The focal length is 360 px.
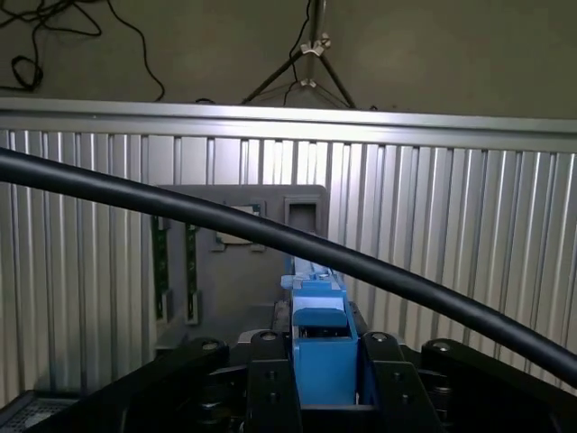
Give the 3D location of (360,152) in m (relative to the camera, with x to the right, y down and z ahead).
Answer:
(0.084, -0.080, 0.414)

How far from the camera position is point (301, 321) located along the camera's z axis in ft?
0.369

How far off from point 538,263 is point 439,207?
14.1 centimetres

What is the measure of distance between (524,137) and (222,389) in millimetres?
453

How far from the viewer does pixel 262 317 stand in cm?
41.5

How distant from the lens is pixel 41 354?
1.453ft

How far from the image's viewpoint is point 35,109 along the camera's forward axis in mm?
411

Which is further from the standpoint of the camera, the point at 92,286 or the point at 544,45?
the point at 544,45

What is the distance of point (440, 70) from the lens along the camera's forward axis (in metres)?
1.267

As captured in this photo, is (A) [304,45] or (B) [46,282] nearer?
(B) [46,282]

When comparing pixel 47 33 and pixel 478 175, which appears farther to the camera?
pixel 47 33

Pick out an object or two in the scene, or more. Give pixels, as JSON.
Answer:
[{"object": "black cable", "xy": [271, 238]}]

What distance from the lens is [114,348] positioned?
0.445 meters

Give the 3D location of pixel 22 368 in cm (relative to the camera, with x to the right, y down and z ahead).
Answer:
(-33.9, 18.8, 44.6)

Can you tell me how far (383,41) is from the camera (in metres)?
1.264

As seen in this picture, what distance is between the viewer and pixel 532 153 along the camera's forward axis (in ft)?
1.353

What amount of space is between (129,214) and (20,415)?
0.267 metres

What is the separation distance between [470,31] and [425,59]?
0.192m
